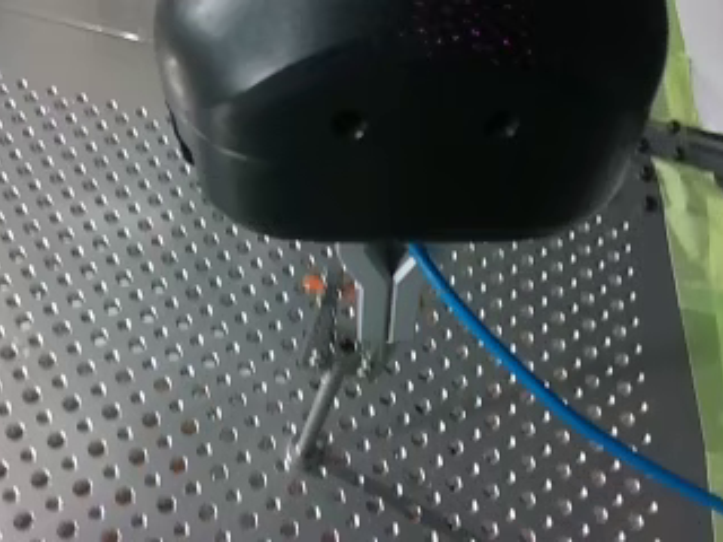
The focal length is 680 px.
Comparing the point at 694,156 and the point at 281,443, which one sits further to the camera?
the point at 694,156

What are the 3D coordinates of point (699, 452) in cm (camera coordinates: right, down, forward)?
(19.3, 10.4, 39.8)

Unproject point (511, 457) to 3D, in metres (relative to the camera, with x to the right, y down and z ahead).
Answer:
(0.081, 0.101, 0.373)

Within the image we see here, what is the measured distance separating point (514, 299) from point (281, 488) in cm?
19.0

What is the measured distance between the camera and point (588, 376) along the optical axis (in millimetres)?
412

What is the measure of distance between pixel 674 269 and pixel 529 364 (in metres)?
0.141

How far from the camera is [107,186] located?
42.0 centimetres

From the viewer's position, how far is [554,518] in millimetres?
359

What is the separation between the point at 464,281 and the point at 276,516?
18.6 cm

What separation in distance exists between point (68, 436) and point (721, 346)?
390 mm

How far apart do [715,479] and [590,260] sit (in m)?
0.151

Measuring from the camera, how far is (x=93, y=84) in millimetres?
464

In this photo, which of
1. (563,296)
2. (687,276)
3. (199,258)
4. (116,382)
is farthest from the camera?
(687,276)

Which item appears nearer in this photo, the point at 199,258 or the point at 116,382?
the point at 116,382

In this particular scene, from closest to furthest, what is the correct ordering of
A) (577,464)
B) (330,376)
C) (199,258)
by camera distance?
1. (330,376)
2. (577,464)
3. (199,258)

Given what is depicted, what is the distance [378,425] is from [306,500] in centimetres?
5.6

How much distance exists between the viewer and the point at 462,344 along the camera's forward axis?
0.406 meters

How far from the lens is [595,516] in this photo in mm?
366

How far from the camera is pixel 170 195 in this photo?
1.397 ft

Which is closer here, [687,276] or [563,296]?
[563,296]

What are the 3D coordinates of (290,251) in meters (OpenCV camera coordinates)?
(-0.044, -0.012, 0.420)

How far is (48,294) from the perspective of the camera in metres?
0.371

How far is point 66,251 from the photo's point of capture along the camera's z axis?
15.29 inches
